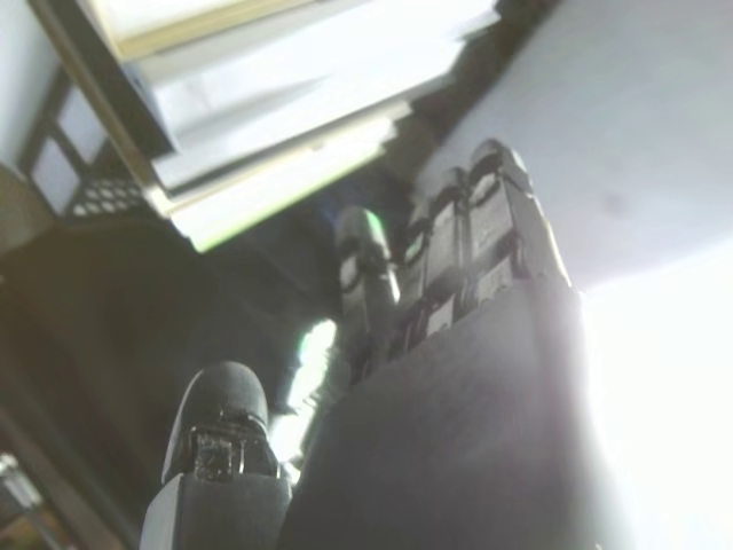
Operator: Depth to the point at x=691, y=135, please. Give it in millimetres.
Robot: roughly 209 mm
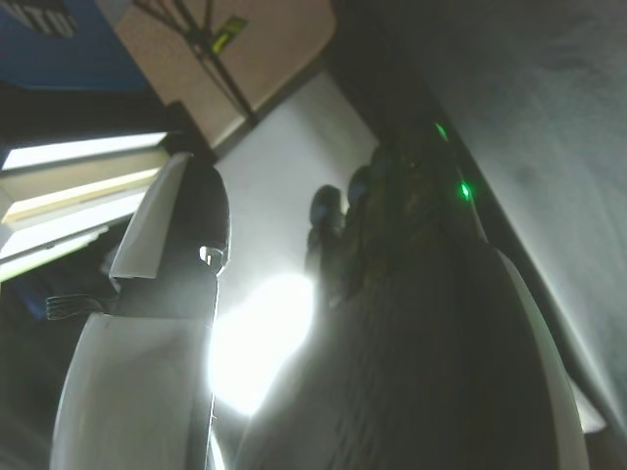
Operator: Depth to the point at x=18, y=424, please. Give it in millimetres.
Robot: roughly 572 mm
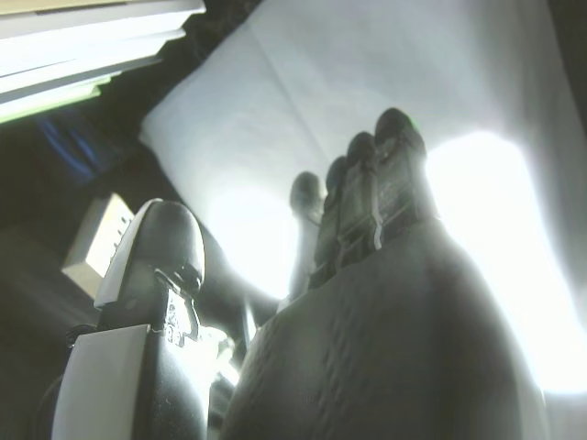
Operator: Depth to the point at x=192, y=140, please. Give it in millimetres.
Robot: roughly 400 mm
